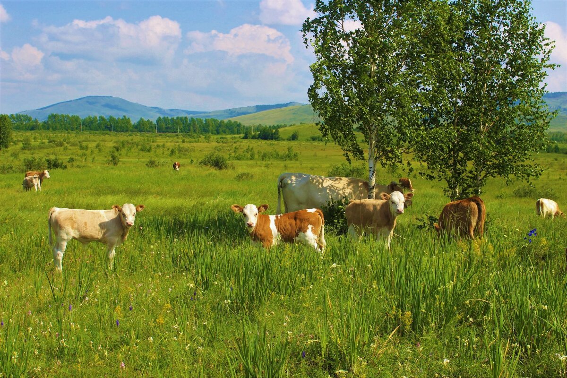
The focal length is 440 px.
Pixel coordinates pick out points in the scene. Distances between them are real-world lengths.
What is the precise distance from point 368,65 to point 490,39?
3454 millimetres

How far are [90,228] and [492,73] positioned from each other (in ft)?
35.0

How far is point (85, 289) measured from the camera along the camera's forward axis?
6066 mm

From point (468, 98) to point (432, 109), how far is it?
973mm

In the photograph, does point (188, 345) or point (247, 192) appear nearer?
point (188, 345)

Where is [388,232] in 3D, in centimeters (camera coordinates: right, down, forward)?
(238, 99, 990)

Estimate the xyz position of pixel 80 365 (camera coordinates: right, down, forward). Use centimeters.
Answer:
(-200, 173, 429)

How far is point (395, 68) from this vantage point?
1141 centimetres

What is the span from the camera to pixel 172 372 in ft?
13.6

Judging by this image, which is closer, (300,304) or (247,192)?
(300,304)

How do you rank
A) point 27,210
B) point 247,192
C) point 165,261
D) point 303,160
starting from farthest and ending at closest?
1. point 303,160
2. point 247,192
3. point 27,210
4. point 165,261

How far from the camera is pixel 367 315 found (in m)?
4.82

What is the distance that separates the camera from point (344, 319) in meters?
4.61

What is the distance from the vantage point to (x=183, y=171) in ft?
109

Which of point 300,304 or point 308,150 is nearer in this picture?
point 300,304

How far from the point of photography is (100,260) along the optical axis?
8414 mm

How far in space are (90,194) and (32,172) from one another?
17.7 feet

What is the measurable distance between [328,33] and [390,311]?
8.36m

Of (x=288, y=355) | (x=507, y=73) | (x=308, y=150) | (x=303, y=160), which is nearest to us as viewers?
(x=288, y=355)

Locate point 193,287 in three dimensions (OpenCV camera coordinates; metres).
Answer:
(-1.26, 1.40, 6.14)

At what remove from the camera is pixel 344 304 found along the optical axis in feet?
16.1

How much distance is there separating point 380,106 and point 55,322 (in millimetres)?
8623

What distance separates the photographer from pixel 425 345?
4.64m
